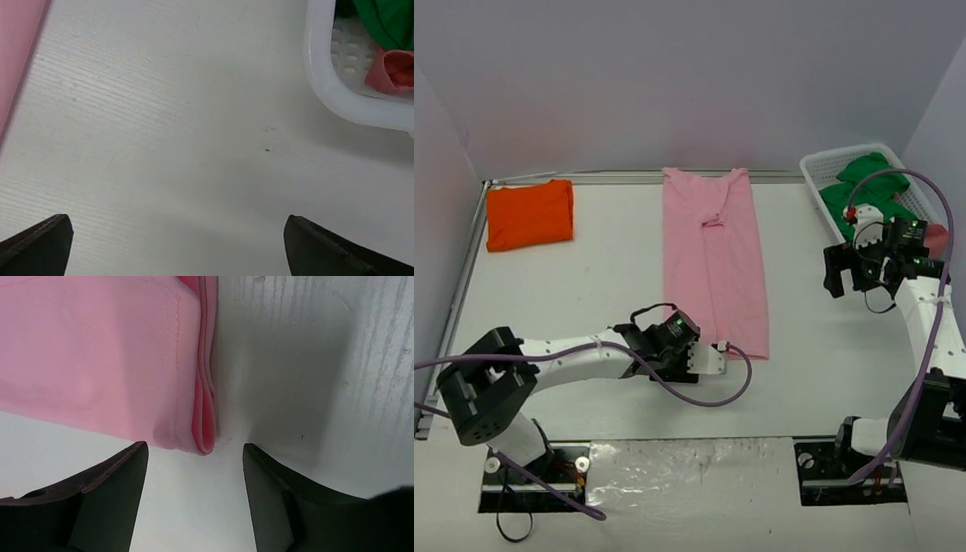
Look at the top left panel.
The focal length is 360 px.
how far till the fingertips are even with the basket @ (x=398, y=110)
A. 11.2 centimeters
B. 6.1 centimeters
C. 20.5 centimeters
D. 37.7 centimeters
B
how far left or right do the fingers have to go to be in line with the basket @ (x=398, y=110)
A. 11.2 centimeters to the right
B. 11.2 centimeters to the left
A
